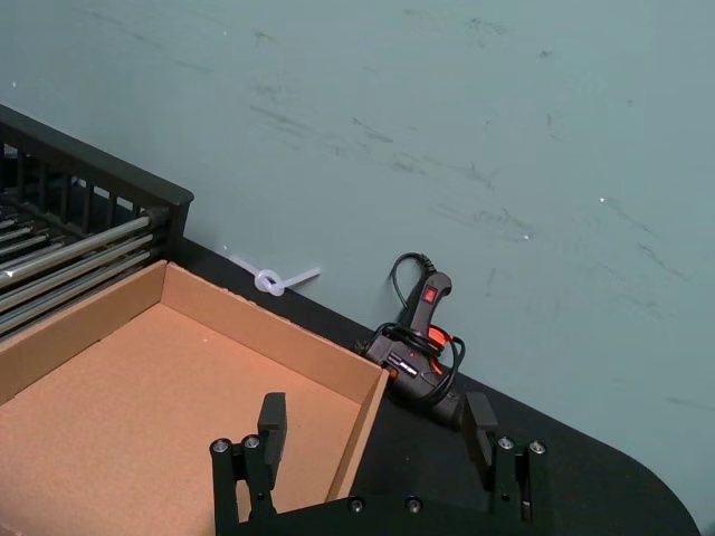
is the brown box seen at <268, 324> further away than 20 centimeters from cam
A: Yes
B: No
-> A
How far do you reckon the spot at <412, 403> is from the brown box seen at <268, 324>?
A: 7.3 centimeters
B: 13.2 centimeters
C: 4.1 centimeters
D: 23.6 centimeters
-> B
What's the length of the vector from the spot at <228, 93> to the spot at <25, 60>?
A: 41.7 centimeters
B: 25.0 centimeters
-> B
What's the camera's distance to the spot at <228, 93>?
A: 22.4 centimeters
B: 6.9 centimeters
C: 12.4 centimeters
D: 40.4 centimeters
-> D
